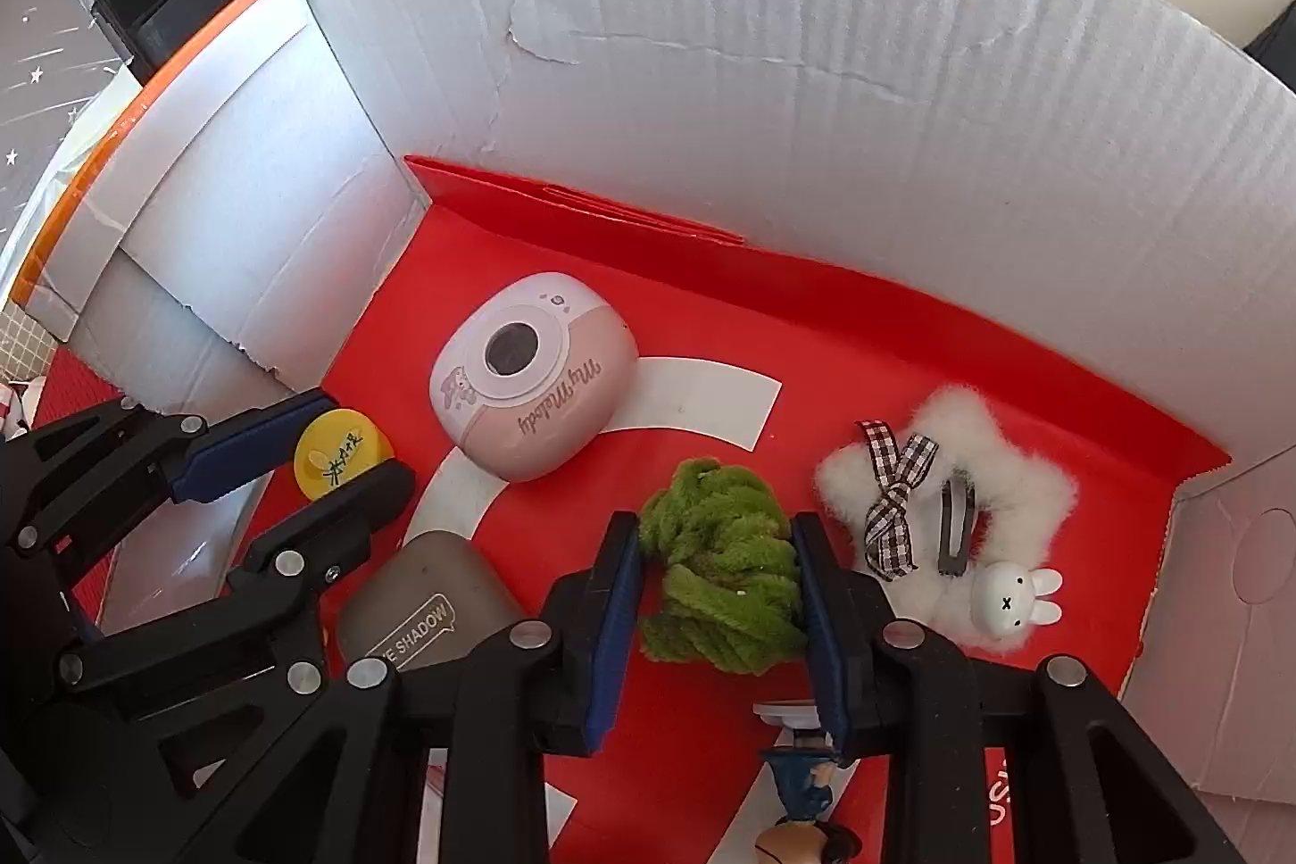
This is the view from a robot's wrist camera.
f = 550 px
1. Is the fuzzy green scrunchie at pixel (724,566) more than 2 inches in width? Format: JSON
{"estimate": false}
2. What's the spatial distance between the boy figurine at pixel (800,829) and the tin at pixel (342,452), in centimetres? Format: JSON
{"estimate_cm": 14.3}
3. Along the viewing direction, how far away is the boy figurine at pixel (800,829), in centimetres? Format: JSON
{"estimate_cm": 8.4}
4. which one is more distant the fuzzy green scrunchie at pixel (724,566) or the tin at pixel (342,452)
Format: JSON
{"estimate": "tin"}
